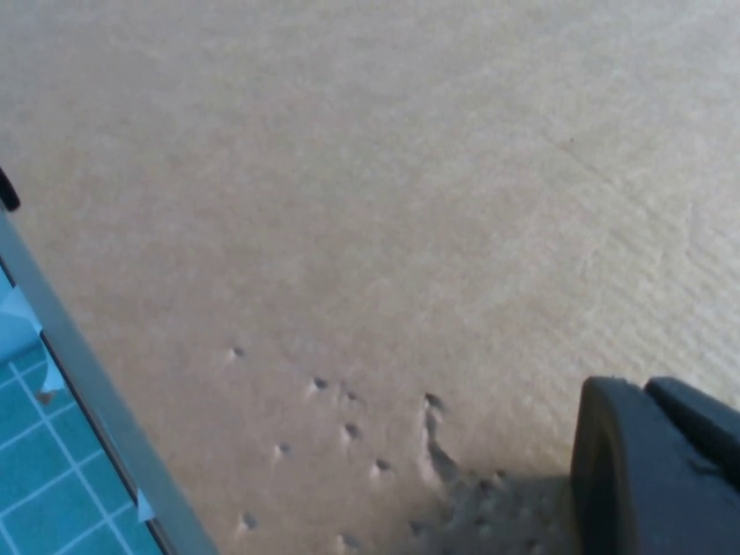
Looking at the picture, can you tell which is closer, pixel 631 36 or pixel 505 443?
pixel 505 443

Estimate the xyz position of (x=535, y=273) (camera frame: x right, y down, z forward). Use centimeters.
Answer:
(3.6, -0.2, 15.0)

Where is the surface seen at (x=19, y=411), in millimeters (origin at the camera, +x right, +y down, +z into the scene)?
(-213, 78, 437)

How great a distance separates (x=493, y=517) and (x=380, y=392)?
3.0 cm

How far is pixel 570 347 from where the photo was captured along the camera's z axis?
139mm

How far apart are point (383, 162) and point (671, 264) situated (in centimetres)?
6.8

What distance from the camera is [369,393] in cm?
13.2

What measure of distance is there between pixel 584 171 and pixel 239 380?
0.310ft

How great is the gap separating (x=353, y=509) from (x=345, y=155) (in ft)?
0.276

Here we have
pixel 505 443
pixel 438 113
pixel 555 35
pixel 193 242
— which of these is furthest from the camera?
pixel 555 35

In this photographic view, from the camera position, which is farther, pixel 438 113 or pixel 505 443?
pixel 438 113

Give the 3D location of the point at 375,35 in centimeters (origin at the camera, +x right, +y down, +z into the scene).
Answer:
(0.3, -6.9, 19.6)

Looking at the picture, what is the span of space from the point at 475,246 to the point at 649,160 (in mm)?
52

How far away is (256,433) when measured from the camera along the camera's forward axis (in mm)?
128

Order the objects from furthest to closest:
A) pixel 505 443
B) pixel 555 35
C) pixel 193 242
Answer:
pixel 555 35, pixel 193 242, pixel 505 443

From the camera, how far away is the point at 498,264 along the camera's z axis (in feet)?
0.494

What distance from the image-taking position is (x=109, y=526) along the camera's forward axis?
39.4 centimetres

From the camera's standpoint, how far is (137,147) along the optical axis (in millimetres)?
168

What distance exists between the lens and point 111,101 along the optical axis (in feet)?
0.581

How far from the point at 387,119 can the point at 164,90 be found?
57 millimetres

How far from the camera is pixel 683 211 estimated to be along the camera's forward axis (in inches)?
6.36

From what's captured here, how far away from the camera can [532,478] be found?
0.408 ft
